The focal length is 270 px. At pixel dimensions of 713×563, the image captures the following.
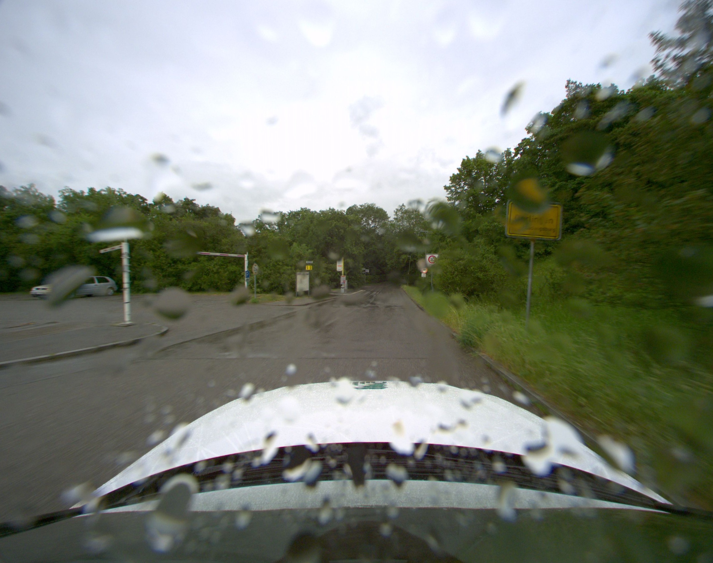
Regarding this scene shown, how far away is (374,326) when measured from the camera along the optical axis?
867cm

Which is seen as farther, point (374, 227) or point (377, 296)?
point (374, 227)

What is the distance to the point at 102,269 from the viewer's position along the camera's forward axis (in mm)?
20870

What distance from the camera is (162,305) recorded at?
13000 millimetres

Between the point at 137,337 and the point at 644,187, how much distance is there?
10.6m

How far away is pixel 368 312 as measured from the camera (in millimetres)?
12991

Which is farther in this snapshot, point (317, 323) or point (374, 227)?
point (374, 227)

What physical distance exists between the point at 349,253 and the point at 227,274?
2432 centimetres

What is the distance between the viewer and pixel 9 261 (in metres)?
20.4

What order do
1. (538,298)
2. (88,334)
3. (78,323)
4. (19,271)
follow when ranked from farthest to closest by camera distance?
(19,271)
(538,298)
(78,323)
(88,334)

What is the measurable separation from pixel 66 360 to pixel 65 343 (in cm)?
92

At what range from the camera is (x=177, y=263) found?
2150 centimetres

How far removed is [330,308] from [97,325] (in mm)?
9462

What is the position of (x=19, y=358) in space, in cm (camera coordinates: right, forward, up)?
(-602, 469, -136)

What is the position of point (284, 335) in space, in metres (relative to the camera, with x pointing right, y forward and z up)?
(-2.12, 7.31, -1.51)

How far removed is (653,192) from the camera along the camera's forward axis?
4.72 metres

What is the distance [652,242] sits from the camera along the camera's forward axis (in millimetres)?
3344

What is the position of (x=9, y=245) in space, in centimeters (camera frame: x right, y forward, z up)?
(-2681, 2034, 256)

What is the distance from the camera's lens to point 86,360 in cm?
500

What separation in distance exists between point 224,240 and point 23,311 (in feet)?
43.3

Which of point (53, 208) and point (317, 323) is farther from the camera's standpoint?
point (53, 208)

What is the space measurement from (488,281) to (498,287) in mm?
1704

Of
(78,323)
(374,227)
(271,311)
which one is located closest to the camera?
(78,323)
